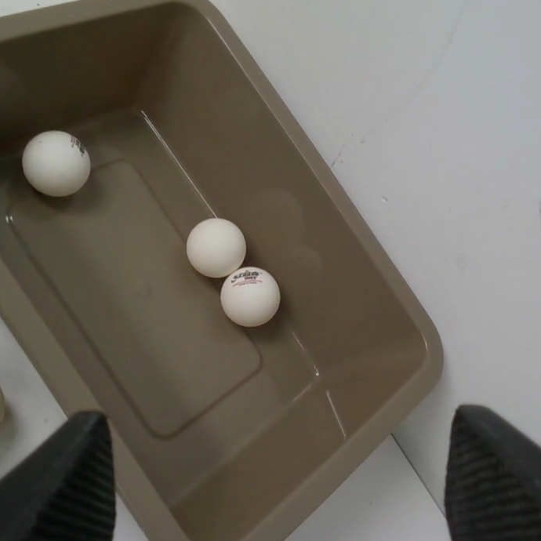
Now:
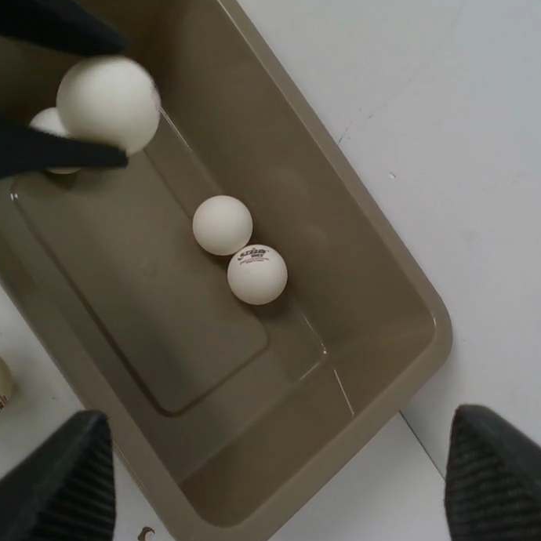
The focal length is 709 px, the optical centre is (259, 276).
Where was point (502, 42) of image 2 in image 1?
[491, 71]
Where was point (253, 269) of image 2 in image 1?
[246, 291]
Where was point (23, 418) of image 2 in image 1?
[16, 440]
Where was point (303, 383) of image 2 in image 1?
[296, 404]
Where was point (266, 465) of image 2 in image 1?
[258, 488]
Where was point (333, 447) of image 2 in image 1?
[325, 470]
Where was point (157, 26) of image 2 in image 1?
[153, 51]
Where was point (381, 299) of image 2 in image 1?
[373, 321]
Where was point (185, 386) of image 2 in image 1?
[178, 408]
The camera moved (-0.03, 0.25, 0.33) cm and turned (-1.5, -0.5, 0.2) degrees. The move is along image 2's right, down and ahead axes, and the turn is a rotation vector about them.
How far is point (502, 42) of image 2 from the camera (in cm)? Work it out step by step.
Same point in image 1: (491, 71)
Lens distortion: small
With the camera's turn undone = (491, 71) rotated by (1.5, 0.5, -0.2) degrees = (499, 49)
Shift in y = 49 - 42 = 7 px, too small to triangulate
Depth by eye ≈ 36.4 cm
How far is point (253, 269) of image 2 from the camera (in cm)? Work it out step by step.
Same point in image 1: (246, 291)
Lens distortion: small
With the camera's turn undone = (246, 291) rotated by (1.5, 0.5, -0.2) degrees = (252, 272)
Shift in y = 272 - 269 = 3 px, too small to triangulate
Depth by eye ≈ 45.9 cm
